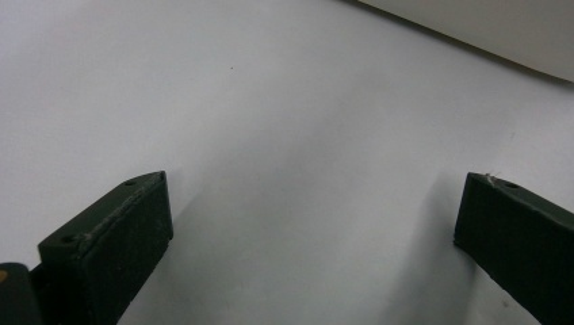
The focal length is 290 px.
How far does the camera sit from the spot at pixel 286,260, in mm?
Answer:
Depth: 89 mm.
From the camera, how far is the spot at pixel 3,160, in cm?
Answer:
10.5 cm.
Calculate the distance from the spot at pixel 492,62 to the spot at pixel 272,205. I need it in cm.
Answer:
I'd say 12.3 cm.
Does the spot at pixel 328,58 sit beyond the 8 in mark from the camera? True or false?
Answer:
False.
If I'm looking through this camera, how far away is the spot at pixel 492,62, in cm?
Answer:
13.5 cm.
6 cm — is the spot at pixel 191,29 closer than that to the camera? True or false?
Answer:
False.
